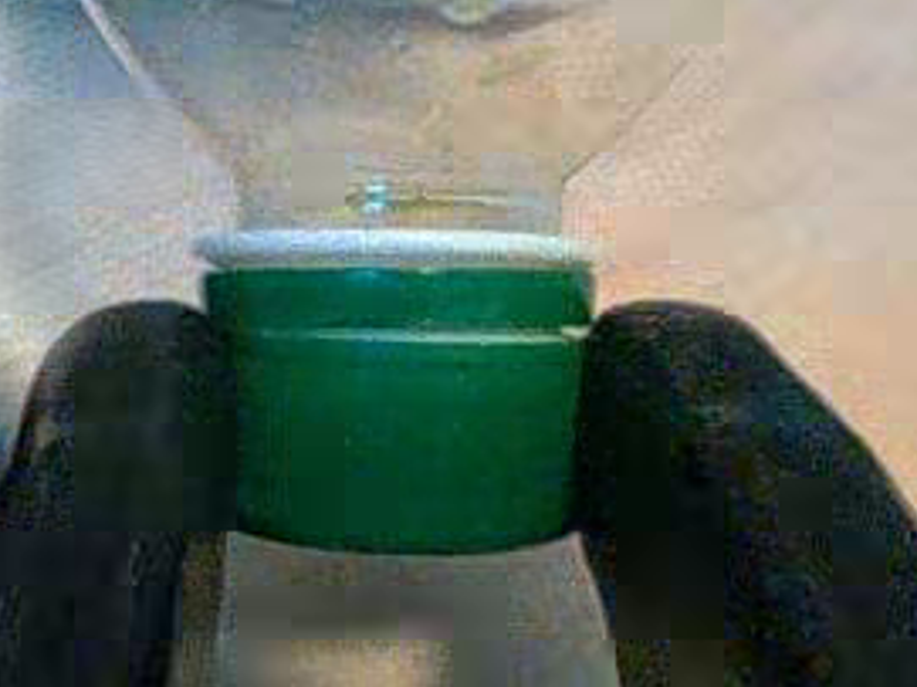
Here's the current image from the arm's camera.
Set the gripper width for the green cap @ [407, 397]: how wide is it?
Best guess: 2.3 cm.
